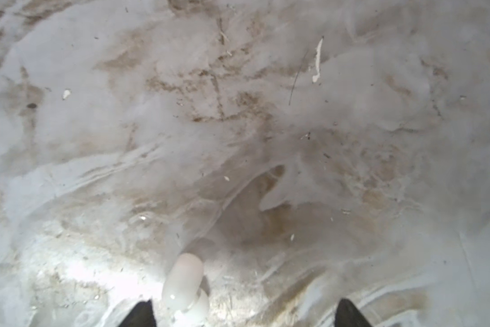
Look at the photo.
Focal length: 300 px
Question: Which vertical direction in the frame gets the pale earbud over to the marble?
Answer: up

Question: Is rightward gripper motion going to take it toward the pale earbud?
Answer: no

Question: Would the fingertips go beyond being level with the marble if the gripper moved 5 in the way it points?
Answer: yes

